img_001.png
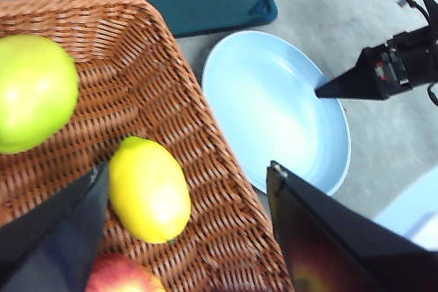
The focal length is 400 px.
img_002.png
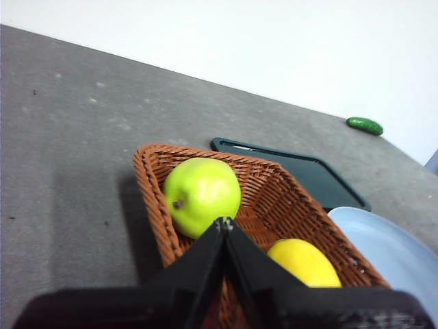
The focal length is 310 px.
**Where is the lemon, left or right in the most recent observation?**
right

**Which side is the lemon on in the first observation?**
left

